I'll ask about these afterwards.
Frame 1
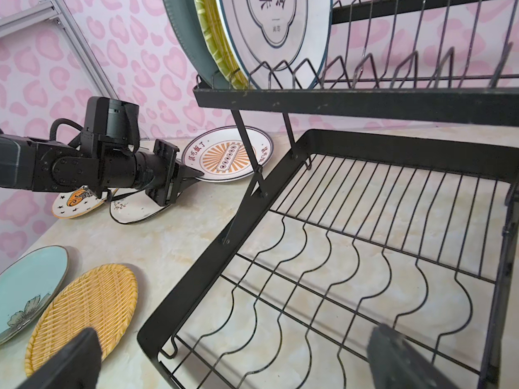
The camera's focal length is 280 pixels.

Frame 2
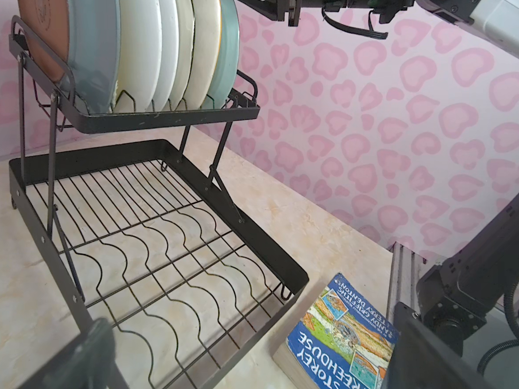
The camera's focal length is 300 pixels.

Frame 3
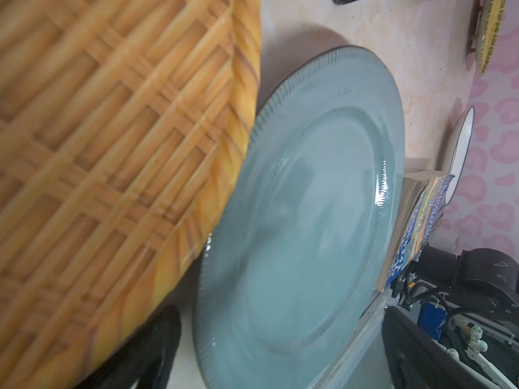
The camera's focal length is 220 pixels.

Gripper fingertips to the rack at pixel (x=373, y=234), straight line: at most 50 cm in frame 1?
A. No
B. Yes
B.

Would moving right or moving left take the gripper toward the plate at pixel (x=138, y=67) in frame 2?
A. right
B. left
B.

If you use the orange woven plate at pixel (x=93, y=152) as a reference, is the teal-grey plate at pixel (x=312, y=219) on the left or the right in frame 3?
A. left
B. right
B.

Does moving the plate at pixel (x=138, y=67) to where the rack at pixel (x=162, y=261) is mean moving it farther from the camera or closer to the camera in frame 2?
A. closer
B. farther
B.

